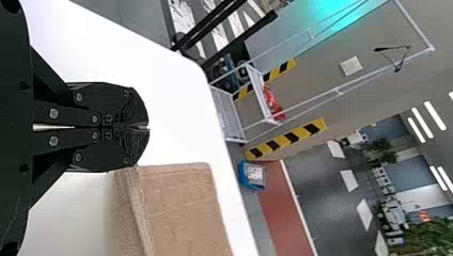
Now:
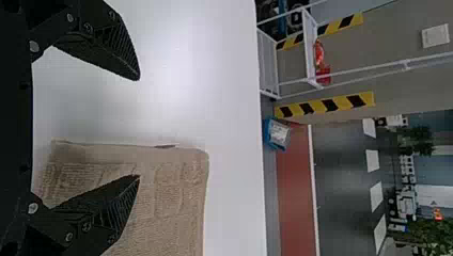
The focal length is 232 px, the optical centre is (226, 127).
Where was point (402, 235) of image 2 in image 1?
[403, 247]
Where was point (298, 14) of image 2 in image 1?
[244, 68]
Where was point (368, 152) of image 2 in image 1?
[342, 172]
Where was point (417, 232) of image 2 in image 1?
[414, 240]
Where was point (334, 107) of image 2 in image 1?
[296, 138]
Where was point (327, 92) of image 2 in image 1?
[286, 126]
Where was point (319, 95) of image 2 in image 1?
[280, 131]
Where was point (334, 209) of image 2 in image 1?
[330, 237]
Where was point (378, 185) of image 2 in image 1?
[363, 202]
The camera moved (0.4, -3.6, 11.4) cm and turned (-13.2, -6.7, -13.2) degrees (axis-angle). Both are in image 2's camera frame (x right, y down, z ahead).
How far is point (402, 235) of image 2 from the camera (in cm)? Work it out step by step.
Match in image 1: (403, 247)
Lens distortion: small
Corrected for the turn = (403, 247) rotated by (13.2, 6.7, 13.2) degrees = (400, 231)
Shift in y = 231 - 235 = -4 px, too small to triangulate
Depth ≈ 664.6 cm
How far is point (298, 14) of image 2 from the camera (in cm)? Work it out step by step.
Match in image 1: (244, 68)
Lens distortion: small
Corrected for the turn = (244, 68) rotated by (13.2, 6.7, 13.2) degrees = (296, 15)
Shift in x = 296 - 298 = -2 px, too small to triangulate
Depth ≈ 208.8 cm
